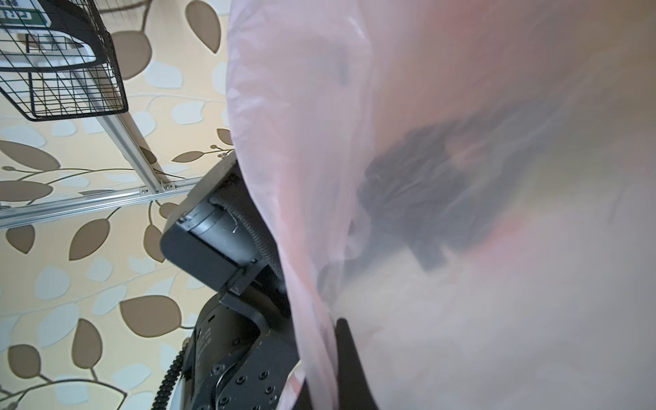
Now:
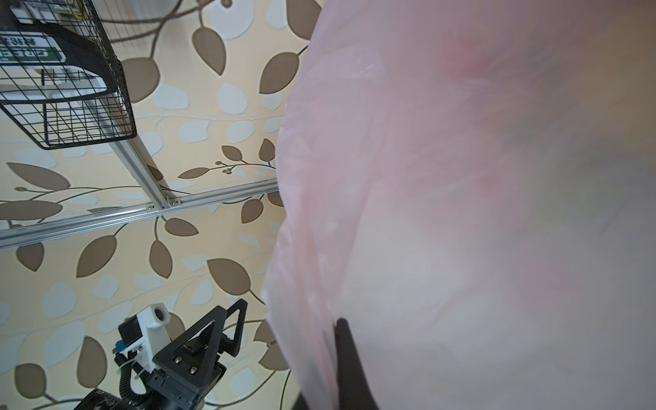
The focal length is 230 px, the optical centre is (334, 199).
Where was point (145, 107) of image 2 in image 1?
[136, 85]
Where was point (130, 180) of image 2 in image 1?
[123, 162]
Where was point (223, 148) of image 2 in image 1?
[219, 131]
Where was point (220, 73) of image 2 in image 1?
[214, 51]
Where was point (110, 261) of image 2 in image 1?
[103, 245]
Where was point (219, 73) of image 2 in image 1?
[214, 51]
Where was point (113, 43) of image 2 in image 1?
[102, 14]
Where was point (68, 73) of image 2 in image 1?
[55, 40]
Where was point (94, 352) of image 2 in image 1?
[89, 334]
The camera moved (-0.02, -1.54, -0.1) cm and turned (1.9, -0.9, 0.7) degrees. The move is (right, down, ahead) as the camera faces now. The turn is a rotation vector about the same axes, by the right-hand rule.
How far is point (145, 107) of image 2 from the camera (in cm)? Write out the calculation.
Same point in image 1: (136, 85)
Lens distortion: small
Without the rotation = (136, 85) rotated by (-1.9, 0.9, -0.7) degrees = (144, 98)
Shift in y = 98 − 107 = -9 px, too small to triangulate
Depth by eye ≈ 45.5 cm
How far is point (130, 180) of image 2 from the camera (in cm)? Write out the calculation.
Same point in image 1: (123, 162)
Lens distortion: small
Without the rotation = (123, 162) rotated by (-1.9, 0.9, -0.7) degrees = (130, 173)
Shift in y = 173 − 180 = -7 px, too small to triangulate
Depth by eye ≈ 59.8 cm
